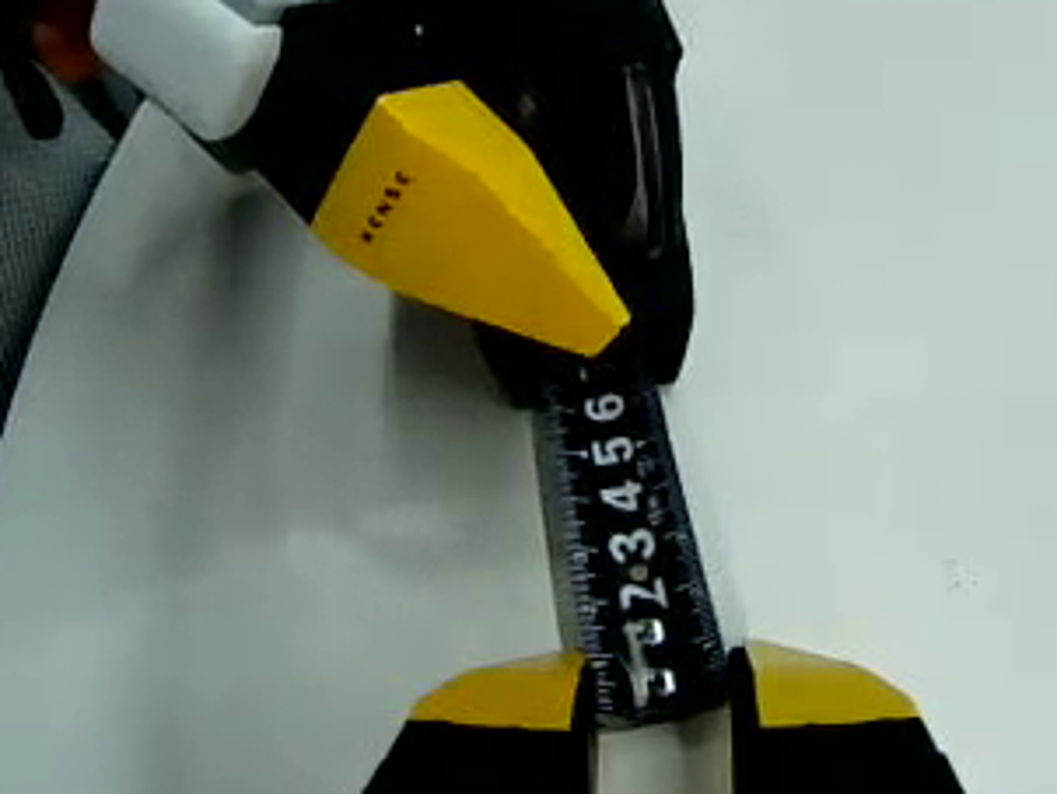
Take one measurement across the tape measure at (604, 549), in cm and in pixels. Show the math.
True span ≈ 2.4 cm
Endpoints: (555, 562), (691, 528)
Span in the image = √((691 − 555)² + (562 − 528)²) = 140 px
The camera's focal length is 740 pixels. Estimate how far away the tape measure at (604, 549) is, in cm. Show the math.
Depth = focal length × true span / span in the image = 740 × 2.4 / 140 = 12.7 cm
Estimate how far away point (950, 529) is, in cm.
13.6
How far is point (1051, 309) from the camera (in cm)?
17.0
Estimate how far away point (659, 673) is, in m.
0.107
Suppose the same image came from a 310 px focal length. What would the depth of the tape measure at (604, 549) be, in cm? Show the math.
Depth = focal length × true span / span in the image = 310 × 2.4 / 140 = 5.3 cm
